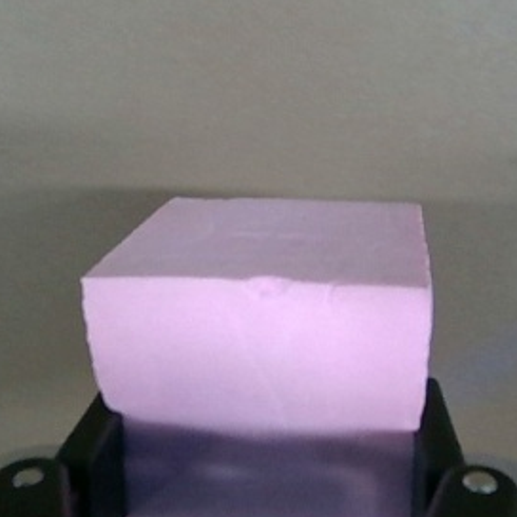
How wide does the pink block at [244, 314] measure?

The pink block at [244, 314] has a width of 6.1 centimeters.

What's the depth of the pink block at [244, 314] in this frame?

In this image, the depth of the pink block at [244, 314] is roughly 12.8 centimeters.

